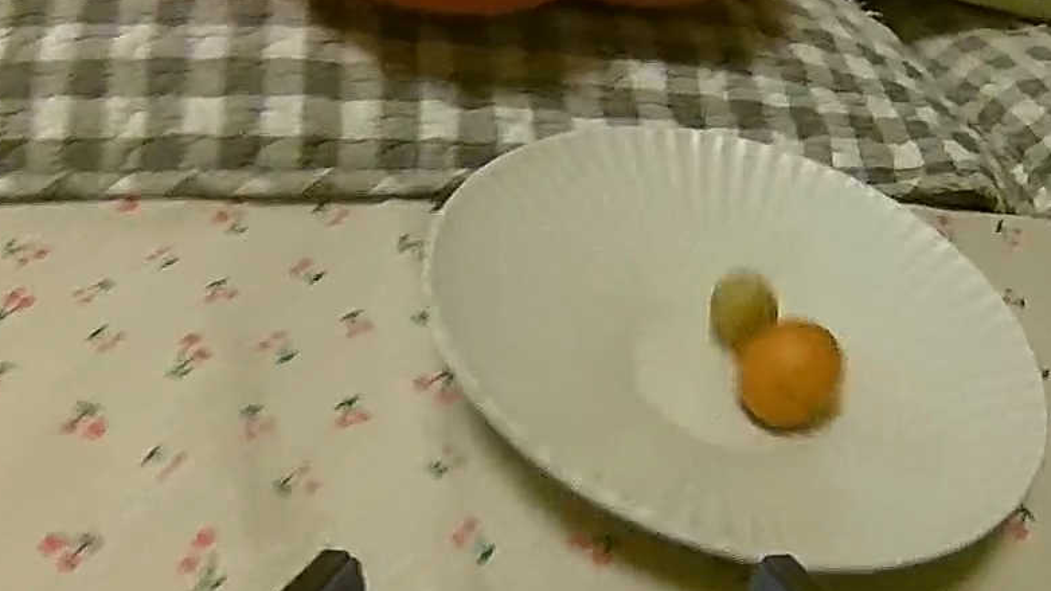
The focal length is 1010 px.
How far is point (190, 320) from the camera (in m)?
0.319
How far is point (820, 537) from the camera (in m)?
0.265
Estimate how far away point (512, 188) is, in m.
0.357
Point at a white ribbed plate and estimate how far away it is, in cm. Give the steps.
Location: (574, 257)
Endpoints: (431, 242), (1042, 453)
Apparent size = sqrt((1042 - 431)^2 + (453 - 242)^2) = 646 px
True size ≈ 21.0 cm
Depth = focal length * true size / apparent size = 1010 * 21.0 / 646 = 32.8 cm
